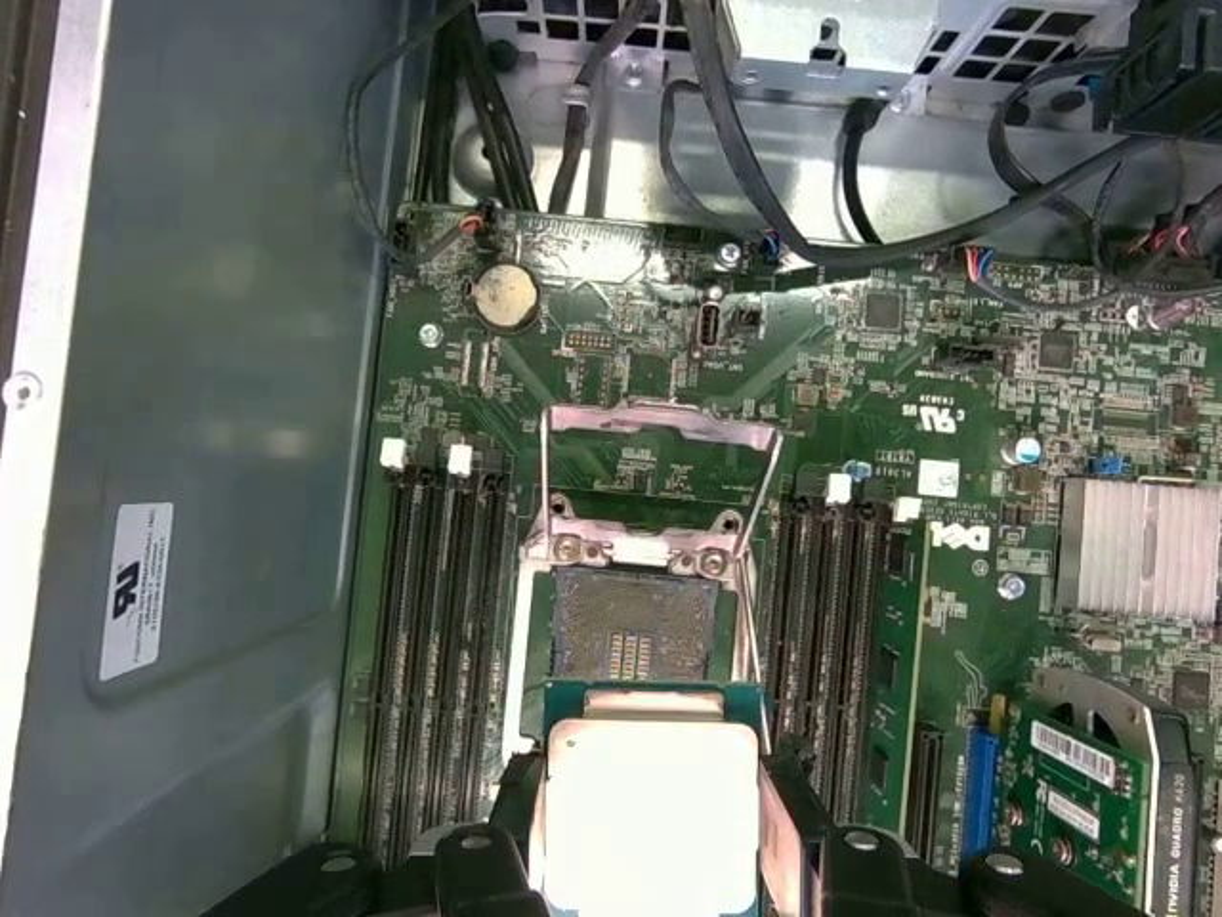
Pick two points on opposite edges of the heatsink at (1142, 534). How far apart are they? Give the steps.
True size ≈ 4.1 cm
Edge pixels: (1136, 613), (1146, 483)
Apparent size = √((1146 − 1136)² + (613 − 483)²) = 130 px
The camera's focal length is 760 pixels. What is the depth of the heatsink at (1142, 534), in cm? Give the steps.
Distance = focal length × true size ÷ apparent size = 760 × 4.1 ÷ 130 = 24.0 cm
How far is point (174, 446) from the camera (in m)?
0.141
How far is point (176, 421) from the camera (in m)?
0.141
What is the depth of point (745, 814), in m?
0.149
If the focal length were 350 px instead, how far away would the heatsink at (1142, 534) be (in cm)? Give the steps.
Distance = focal length × true size ÷ apparent size = 350 × 4.1 ÷ 130 = 11.0 cm
